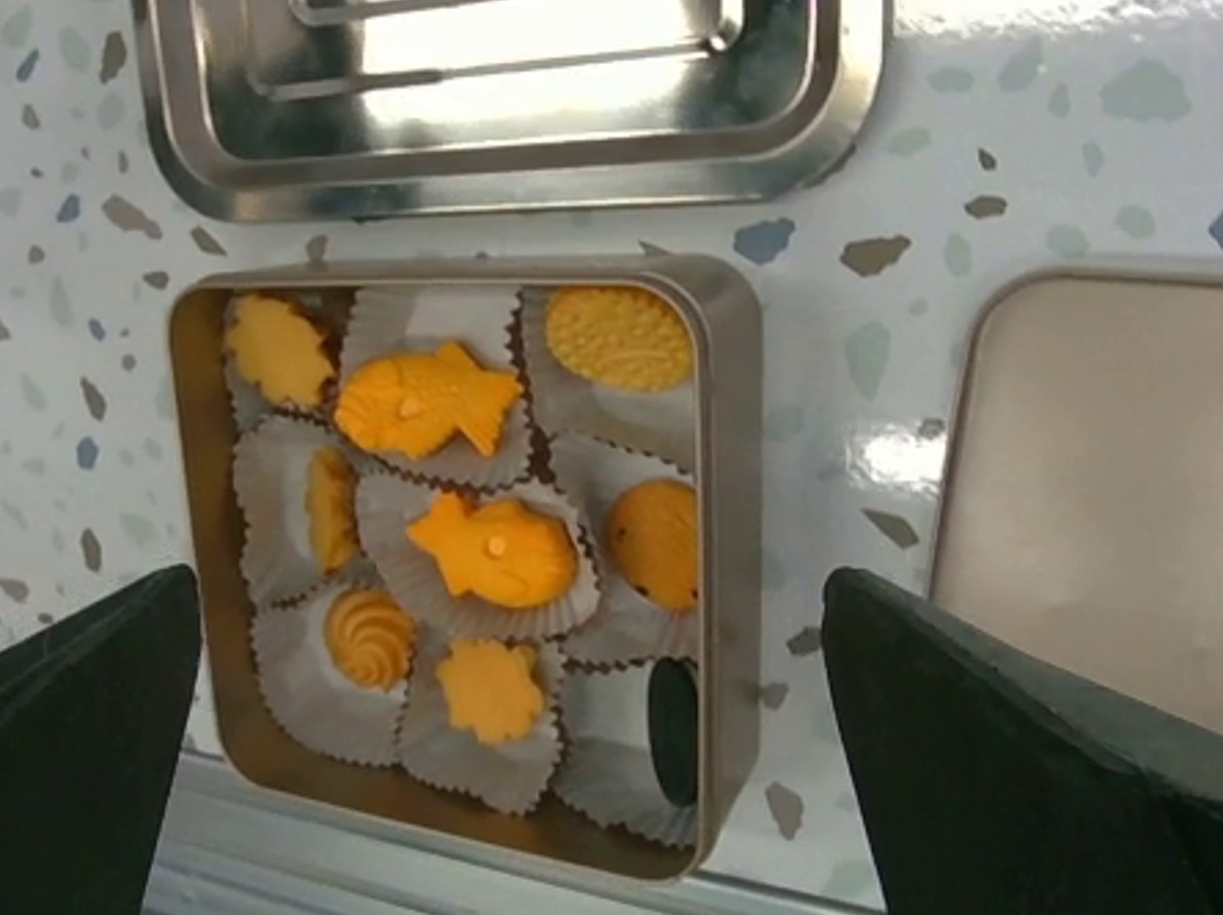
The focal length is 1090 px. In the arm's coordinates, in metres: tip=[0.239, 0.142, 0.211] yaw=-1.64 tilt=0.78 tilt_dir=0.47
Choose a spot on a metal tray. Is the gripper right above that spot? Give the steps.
Metal tray: at (421, 1)
Spot straight below the gripper: (819, 390)
Error right in the picture ≈ -0.134 m
Error up in the picture ≈ 0.119 m
Picture right, in the arm's axes = (cos(yaw), sin(yaw)) = (cos(-1.64), sin(-1.64)) = (-0.069, -0.998)
Picture up, in the arm's axes = (-sin(yaw), cos(yaw)) = (0.998, -0.069)
Move = error right · picture right + error up · picture up = -0.134 · (-0.069, -0.998) + 0.119 · (0.998, -0.069) = (0.128, 0.126) m
Target = tip + move = (0.239, 0.142) + (0.128, 0.126) = (0.367, 0.268) m
Length of the move = √(0.128² + 0.126²) = 0.180 m
Lined up (within 0.02 m)? 0.180 ≥ 0.02, so no
